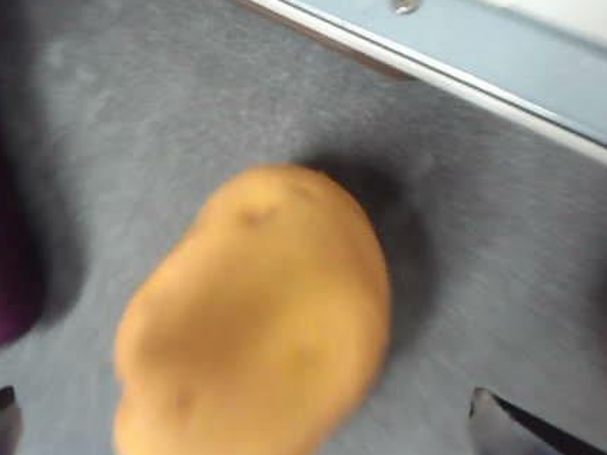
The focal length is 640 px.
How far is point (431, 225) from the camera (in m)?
0.190
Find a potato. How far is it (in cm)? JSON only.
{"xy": [254, 338], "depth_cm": 14.8}
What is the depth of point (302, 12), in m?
0.164
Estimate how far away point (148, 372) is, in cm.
15.8
